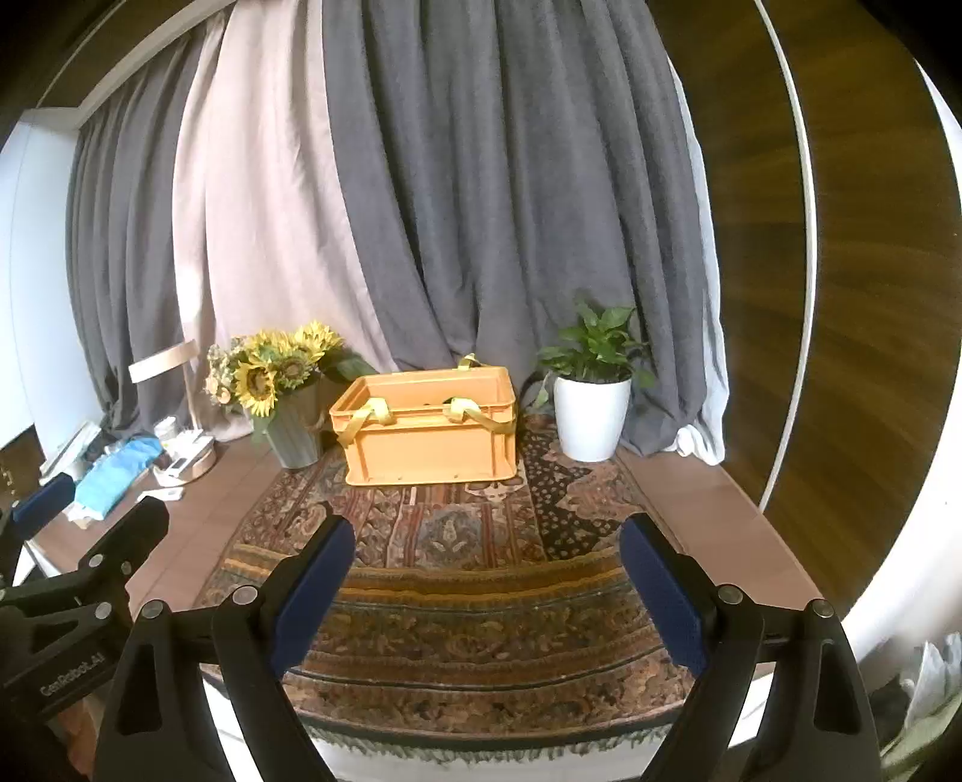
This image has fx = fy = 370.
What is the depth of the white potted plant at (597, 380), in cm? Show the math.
Actual size: about 16.9 cm
Edges: (542, 350), (629, 398)
Apparent size = sqrt((629 - 542)^2 + (398 - 350)^2) = 99 px
Depth = focal length * actual size / apparent size = 370 * 16.9 / 99 = 63.2 cm
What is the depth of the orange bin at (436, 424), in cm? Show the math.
Actual size: about 28.5 cm
Edges: (334, 430), (514, 422)
Apparent size = sqrt((514 - 334)^2 + (430 - 422)^2) = 180 px
Depth = focal length * actual size / apparent size = 370 * 28.5 / 180 = 58.6 cm
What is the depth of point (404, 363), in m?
0.825
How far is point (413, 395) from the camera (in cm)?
71.9
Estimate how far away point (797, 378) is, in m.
0.382
